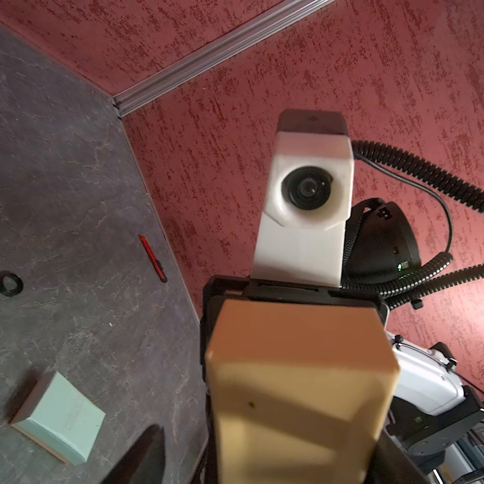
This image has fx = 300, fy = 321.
From the middle of the image, which direction, left or right, should a sideways sweep go so that it reaches the border having never met the smaller mint box at [57, 416]?
A: right
B: left
-> A
To slide the smaller mint box at [57, 416] away from the centre of the photo, which side of it should you push on, left or right?
A: right
B: left
-> A
